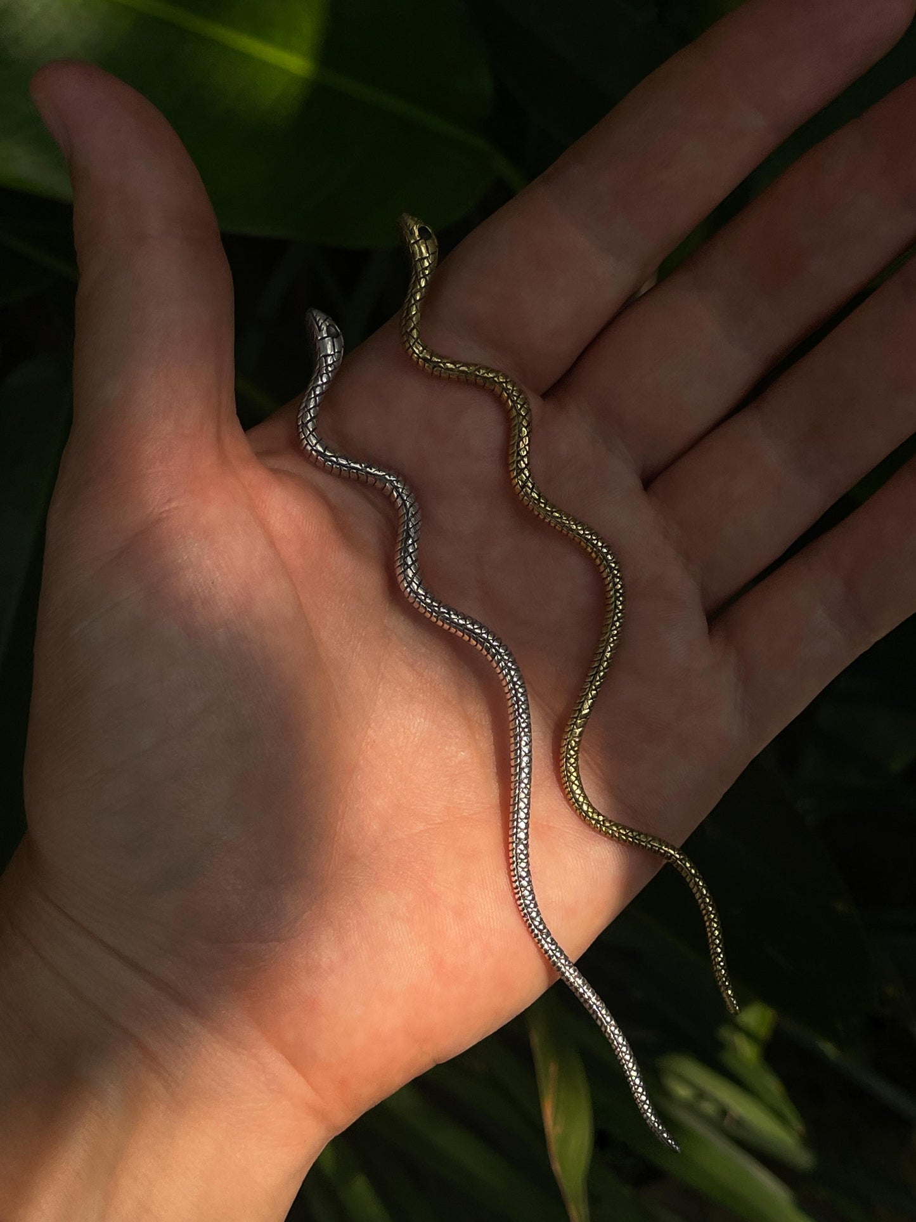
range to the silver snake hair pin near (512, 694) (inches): 9
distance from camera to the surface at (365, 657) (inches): 9
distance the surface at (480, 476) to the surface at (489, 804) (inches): 2
